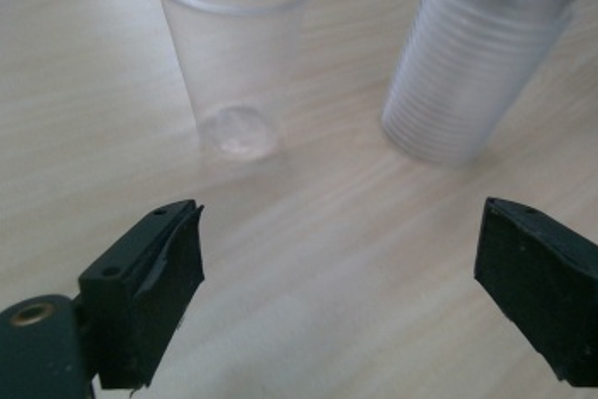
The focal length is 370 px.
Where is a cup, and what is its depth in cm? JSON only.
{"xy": [484, 33], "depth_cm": 16.4}
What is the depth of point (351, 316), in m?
0.166
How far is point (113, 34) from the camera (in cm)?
27.1
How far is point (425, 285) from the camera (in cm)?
18.0
